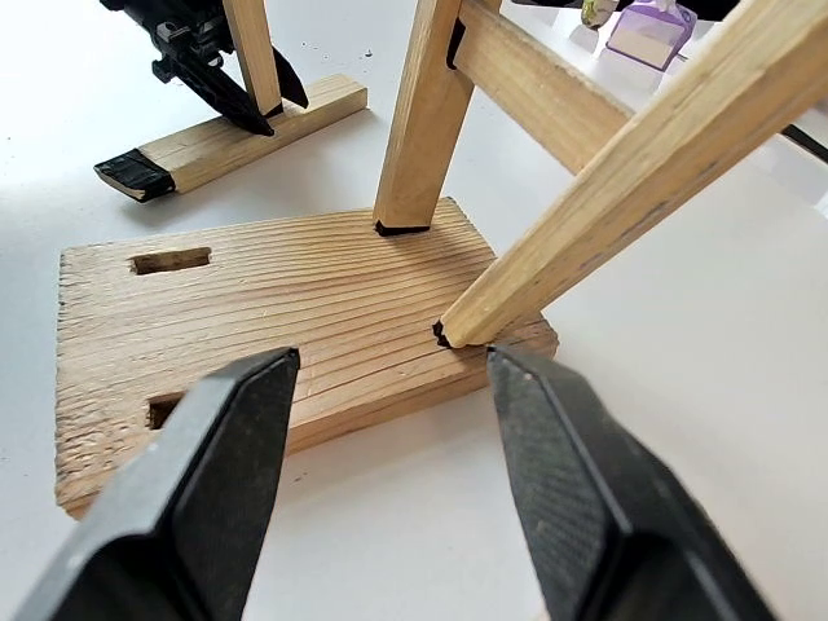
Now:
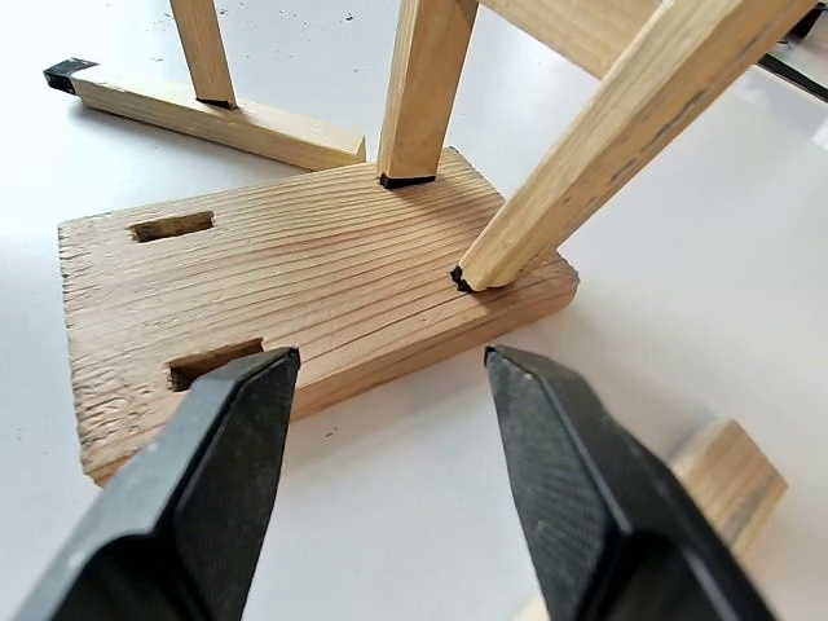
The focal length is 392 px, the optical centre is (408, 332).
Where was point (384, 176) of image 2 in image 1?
[380, 224]
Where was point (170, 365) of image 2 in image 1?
[150, 401]
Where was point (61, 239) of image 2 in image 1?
[62, 266]
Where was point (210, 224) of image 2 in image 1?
[207, 260]
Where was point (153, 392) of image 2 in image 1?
[130, 428]
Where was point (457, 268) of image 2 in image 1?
[438, 323]
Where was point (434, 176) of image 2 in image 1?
[428, 226]
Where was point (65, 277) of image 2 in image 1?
[62, 305]
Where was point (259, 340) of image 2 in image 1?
hidden
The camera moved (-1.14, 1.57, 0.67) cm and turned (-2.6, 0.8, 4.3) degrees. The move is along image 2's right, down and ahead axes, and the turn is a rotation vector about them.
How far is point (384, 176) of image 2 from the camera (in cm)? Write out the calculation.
Match in image 1: (380, 224)
Lens distortion: small
Without the rotation = (380, 224) rotated by (2.6, -0.8, -4.3) degrees = (365, 207)
Shift in y = 207 − 176 = 31 px
Pixels from centre = 207 − 332 = -125 px
Depth = (focal length × move down − pixels from centre × move ahead) / shift = (392 × 1.57 − (-125) × 0.67) / 31 = (615.44 − (-83.75)) / 31 = 699.19 / 31 = 22.6 cm
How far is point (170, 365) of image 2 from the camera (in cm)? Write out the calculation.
Match in image 1: (150, 401)
Lens distortion: small
Without the rotation = (150, 401) rotated by (2.6, -0.8, -4.3) degrees = (149, 403)
Shift in y = 403 − 365 = 38 px
Pixels from centre = 403 − 332 = 71 px
Depth = (focal length × move down − pixels from centre × move ahead) / shift = (392 × 1.57 − 71 × 0.67) / 38 = (615.44 − 47.57) / 38 = 567.87 / 38 = 14.9 cm
